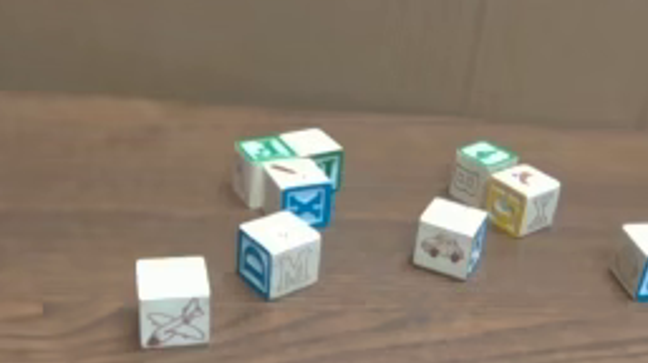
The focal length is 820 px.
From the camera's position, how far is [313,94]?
63.6cm

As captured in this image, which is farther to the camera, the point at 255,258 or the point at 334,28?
the point at 334,28

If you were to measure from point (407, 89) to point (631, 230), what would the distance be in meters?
0.239

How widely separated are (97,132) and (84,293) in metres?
0.187

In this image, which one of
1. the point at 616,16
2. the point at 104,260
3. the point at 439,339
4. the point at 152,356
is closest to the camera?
the point at 152,356

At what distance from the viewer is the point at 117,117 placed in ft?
1.948

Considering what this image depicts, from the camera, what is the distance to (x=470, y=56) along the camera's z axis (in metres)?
0.621

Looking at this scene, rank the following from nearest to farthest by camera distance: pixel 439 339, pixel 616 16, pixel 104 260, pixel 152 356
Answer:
pixel 152 356 < pixel 439 339 < pixel 104 260 < pixel 616 16

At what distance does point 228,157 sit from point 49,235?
14.0 cm

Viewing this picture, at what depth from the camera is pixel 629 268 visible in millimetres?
438

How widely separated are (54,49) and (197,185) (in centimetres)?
19.0

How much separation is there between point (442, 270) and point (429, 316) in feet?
0.136

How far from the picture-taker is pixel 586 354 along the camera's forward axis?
1.278 feet

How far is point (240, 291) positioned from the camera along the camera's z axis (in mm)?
417

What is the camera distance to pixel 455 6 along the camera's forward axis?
0.603 m

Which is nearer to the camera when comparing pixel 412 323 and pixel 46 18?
pixel 412 323

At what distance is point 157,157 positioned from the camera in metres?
0.542

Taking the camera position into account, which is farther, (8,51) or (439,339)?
(8,51)

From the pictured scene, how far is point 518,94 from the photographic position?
25.05 inches

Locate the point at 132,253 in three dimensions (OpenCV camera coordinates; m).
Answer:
(-0.101, 0.039, 0.440)

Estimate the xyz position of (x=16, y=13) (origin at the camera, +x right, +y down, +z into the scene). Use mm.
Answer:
(-220, -120, 607)

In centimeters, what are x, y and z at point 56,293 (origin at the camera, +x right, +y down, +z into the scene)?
(-13.0, 5.5, 40.4)

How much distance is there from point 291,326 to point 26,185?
0.200 m
